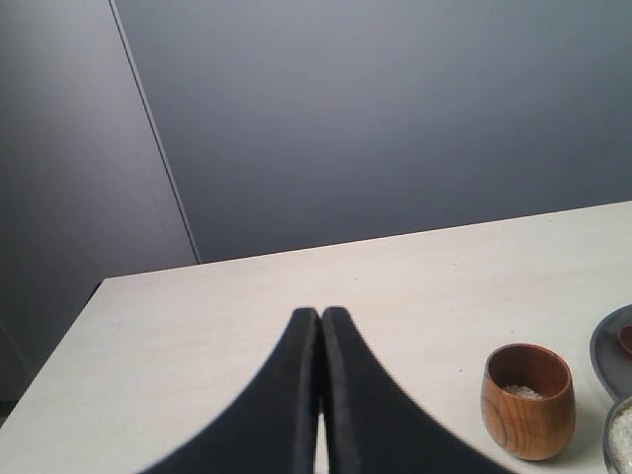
**Question:** Tool tip moves 10 in along its heading. Still short of the dark wooden cup at (531, 429) afterwards?
A: Yes B: No
**Answer:** B

**Question:** How far should the hand move laterally to line up with the dark wooden cup at (531, 429)?
A: right: 7 in B: left: 7 in
**Answer:** A

**Question:** What vertical correction in the tool frame aligns the tool tip with the dark wooden cup at (531, 429)?
A: down: 9 in B: up: 9 in
**Answer:** A

